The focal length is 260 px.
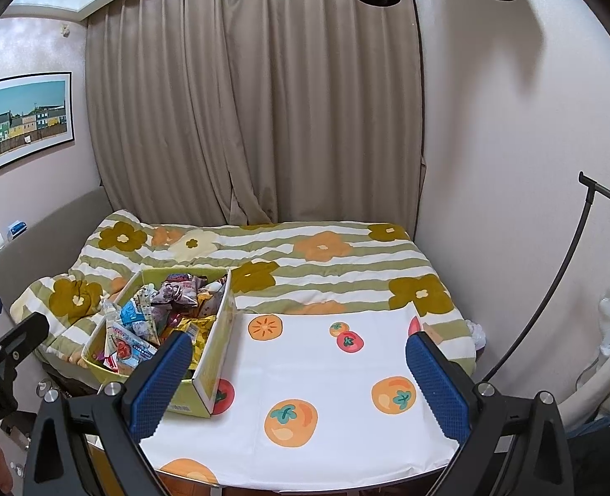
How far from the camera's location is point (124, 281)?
3.198ft

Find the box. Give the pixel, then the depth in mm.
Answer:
(213,377), 389 mm

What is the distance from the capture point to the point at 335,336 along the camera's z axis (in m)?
0.536

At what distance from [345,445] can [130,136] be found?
1.846 metres

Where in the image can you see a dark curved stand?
(541, 307)

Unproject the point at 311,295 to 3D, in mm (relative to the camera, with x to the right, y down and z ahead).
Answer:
(24, 177, 935)

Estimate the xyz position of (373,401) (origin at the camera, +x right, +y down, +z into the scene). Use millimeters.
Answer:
(125, 271, 384)

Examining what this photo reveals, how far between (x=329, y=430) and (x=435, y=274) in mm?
865

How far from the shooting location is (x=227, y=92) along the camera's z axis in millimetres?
1181

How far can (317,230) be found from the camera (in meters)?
1.377

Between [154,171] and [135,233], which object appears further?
[154,171]

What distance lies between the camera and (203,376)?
0.340m

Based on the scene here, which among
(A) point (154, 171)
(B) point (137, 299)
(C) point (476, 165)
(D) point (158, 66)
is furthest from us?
(A) point (154, 171)

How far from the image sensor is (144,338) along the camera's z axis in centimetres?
36.7

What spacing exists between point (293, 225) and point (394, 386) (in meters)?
1.122

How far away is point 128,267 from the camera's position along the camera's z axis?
1.052 metres

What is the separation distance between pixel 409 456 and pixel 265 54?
167.8cm

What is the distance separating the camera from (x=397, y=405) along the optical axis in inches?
14.60

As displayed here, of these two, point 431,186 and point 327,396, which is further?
point 431,186
